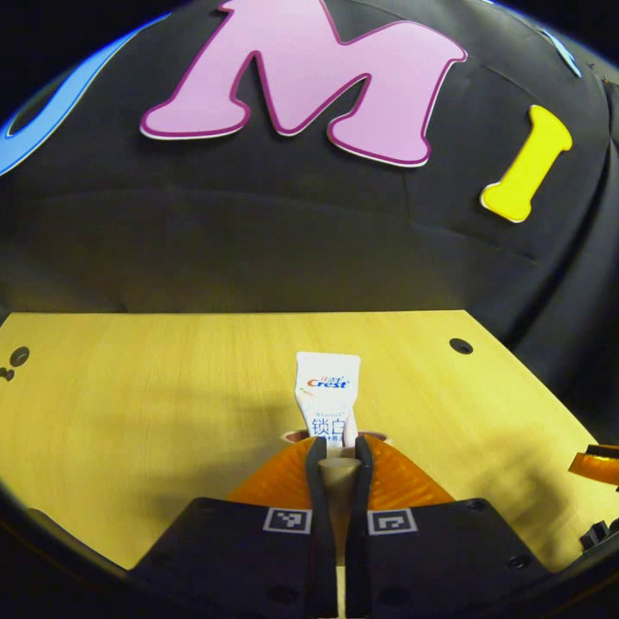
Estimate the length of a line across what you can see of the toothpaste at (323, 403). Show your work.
Real size: about 3.3 cm
Endpoints: (297, 402), (354, 405)
Size in the image = sqrt((354 - 297)^2 + (405 - 402)^2) = 57 px
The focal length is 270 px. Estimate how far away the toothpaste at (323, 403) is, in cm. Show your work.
Depth = focal length * real size / size in the image = 270 * 3.3 / 57 = 15.6 cm
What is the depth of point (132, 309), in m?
0.373
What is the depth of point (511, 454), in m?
0.311
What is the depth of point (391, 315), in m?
0.579
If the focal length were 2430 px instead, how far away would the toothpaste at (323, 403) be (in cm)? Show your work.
Depth = focal length * real size / size in the image = 2430 * 3.3 / 57 = 140.7 cm
